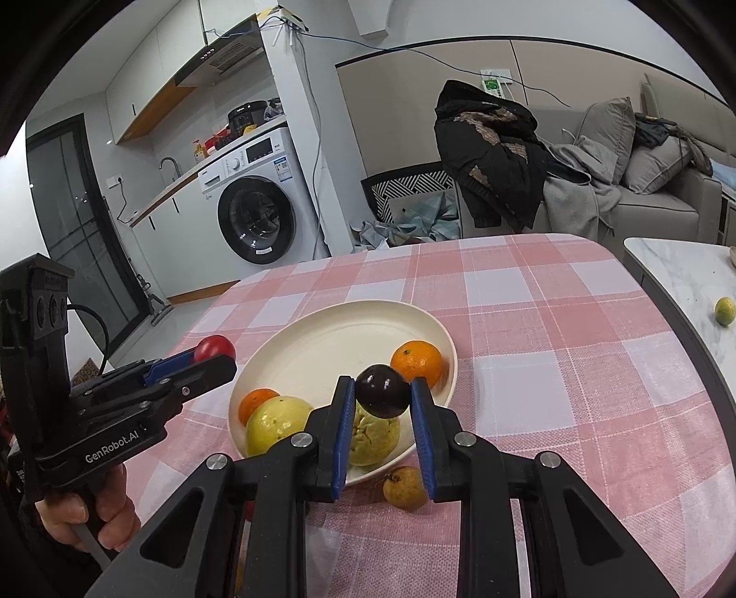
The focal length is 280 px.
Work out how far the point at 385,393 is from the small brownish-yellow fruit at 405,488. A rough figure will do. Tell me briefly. roughly 64 mm
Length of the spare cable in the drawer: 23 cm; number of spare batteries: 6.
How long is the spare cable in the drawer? 23 cm
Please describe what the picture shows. A gripper holds a dark round object over a table with a plate of fruit, while a second gripper is held at the left and a washing machine and a sofa are in the background.
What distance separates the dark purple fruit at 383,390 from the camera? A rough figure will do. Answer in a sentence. Its depth is about 115 mm.
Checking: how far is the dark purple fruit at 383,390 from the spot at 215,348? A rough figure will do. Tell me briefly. Straight line: 119 mm.
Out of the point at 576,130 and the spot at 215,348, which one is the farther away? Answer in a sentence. The farther one is the point at 576,130.
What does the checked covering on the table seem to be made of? It seems to be made of woven fabric.
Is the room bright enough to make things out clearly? Yes, the room is evenly lit and most things are easy to see.
